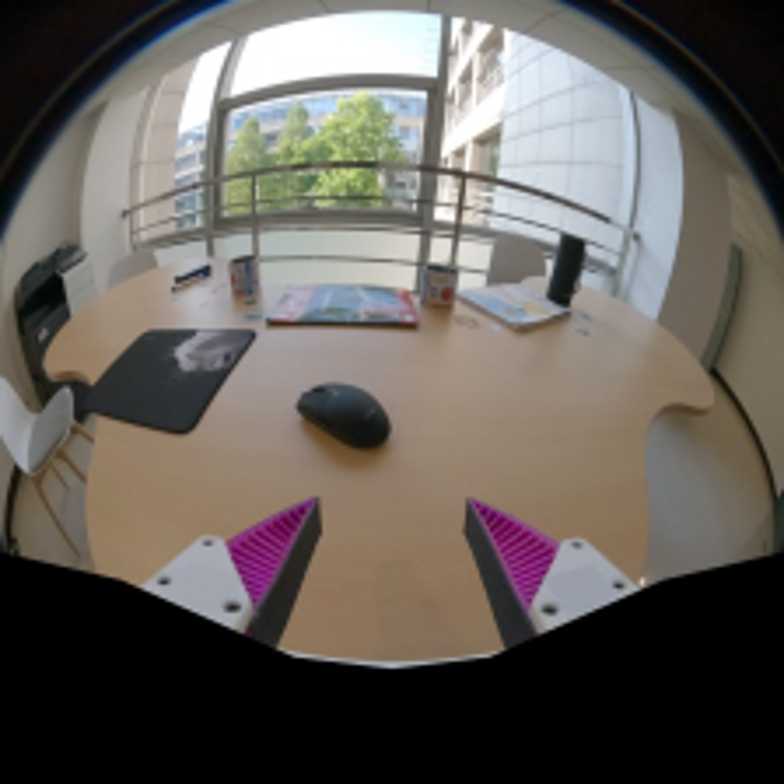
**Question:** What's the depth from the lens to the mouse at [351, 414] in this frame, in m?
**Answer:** Depth: 0.305 meters.

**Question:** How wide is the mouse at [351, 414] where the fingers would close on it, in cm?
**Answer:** That'd be about 5.5 centimeters.

